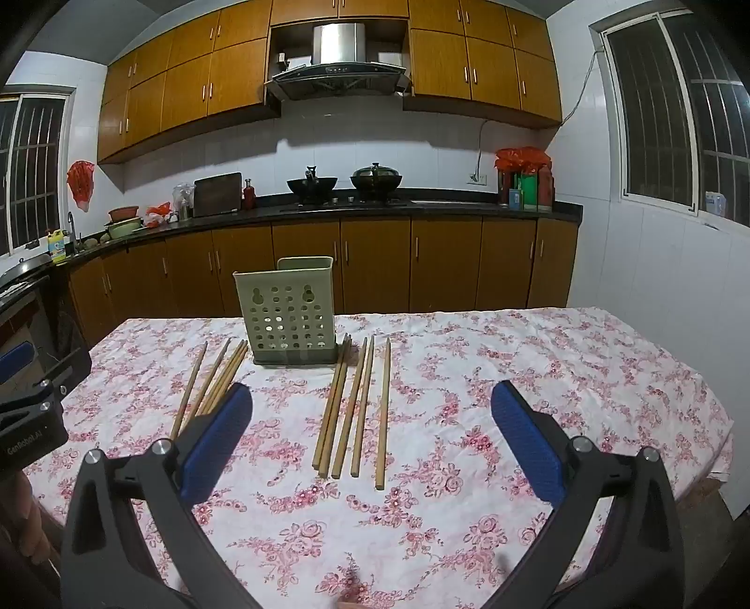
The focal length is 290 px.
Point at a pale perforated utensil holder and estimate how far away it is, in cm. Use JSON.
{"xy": [287, 305], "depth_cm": 37.2}
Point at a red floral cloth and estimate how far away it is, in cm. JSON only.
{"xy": [457, 516], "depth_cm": 18.8}
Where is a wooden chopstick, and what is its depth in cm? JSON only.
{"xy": [360, 364], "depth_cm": 40.4}
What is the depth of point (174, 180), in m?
1.789
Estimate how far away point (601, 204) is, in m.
1.271
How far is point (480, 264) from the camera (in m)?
1.603
